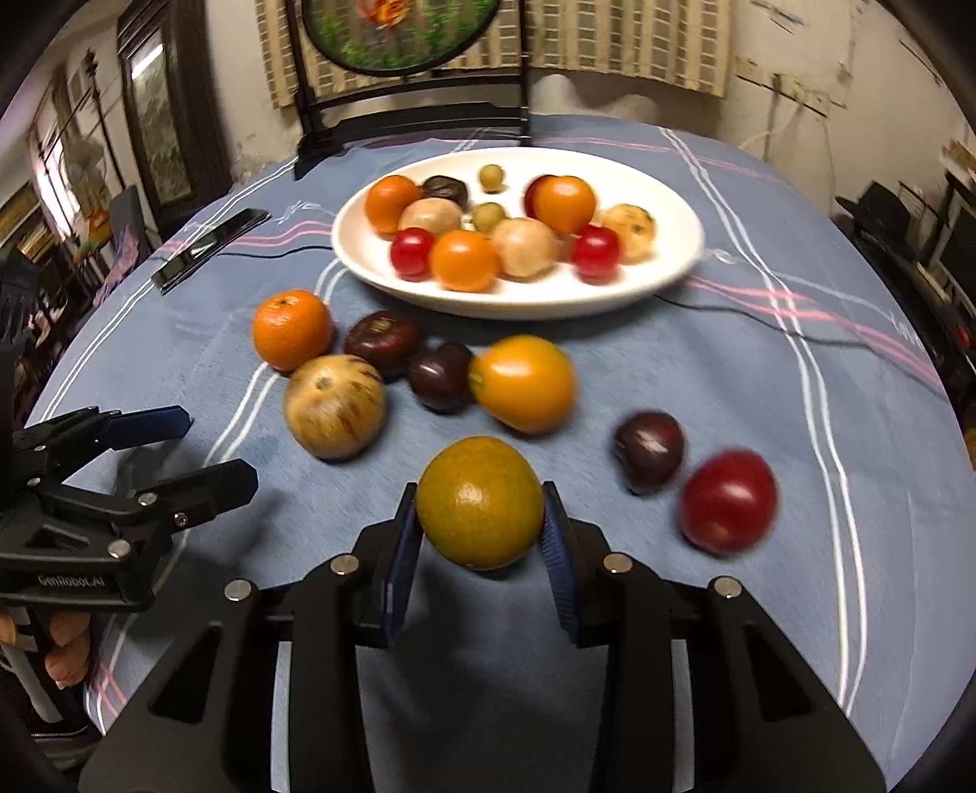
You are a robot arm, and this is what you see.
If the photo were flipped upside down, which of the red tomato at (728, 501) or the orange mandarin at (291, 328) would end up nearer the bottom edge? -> The orange mandarin
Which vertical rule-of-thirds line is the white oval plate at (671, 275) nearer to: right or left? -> Right
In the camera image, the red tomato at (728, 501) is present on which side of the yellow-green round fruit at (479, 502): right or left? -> Right
